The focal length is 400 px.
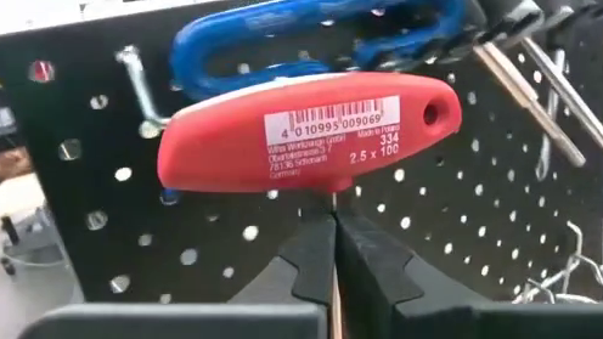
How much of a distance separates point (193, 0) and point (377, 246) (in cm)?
10.5

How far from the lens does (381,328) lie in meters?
0.07

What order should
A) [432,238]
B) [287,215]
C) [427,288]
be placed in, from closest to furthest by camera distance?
1. [427,288]
2. [287,215]
3. [432,238]

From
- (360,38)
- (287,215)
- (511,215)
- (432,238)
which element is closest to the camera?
(360,38)

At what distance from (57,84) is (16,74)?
11 mm

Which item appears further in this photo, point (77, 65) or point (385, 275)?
point (77, 65)

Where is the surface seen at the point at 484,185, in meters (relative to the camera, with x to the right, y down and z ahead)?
(0.100, 0.008, 0.214)

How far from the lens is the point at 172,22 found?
130mm

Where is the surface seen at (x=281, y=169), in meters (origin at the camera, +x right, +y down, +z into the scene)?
(-0.005, 0.000, 0.090)

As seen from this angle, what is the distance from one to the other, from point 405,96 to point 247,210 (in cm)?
8.7

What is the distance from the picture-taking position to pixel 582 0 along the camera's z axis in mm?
172

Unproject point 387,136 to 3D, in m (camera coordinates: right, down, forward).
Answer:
(0.020, -0.008, 0.092)

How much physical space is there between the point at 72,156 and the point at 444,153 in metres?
0.16

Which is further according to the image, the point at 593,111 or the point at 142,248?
the point at 593,111

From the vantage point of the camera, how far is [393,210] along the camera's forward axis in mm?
190

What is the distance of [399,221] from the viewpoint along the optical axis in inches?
7.60

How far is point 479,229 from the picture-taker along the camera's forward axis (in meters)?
0.22

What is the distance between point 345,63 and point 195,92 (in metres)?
0.05

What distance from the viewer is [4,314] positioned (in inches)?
87.61

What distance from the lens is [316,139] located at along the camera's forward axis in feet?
0.29

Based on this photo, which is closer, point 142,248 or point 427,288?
point 427,288

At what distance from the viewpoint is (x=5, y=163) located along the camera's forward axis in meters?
2.91

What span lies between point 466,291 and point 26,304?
287.5 cm
